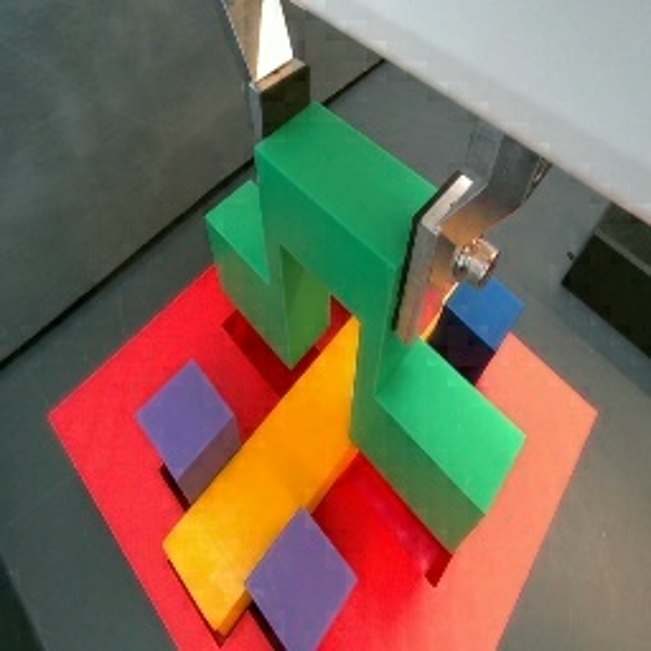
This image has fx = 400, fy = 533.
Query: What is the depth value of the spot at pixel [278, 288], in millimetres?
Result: 181 mm or so.
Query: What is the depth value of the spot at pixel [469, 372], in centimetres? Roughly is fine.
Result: Roughly 21 cm from the viewpoint.
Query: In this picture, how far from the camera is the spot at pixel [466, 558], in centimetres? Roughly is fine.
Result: The camera is 20 cm from the spot at pixel [466, 558].
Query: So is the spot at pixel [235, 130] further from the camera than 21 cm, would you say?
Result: Yes
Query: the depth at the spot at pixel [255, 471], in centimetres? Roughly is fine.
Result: Around 19 cm.
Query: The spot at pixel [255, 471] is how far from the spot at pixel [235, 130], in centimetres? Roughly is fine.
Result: Roughly 27 cm.
